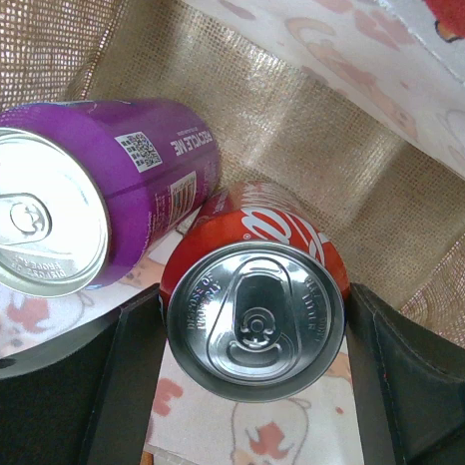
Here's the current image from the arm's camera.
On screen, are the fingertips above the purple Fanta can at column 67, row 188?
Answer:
No.
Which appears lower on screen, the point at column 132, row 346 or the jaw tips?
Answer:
The point at column 132, row 346.
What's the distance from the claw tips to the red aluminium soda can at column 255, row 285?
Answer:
3.2 centimeters.
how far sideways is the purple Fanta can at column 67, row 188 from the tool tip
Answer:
Left 5.3 centimeters.
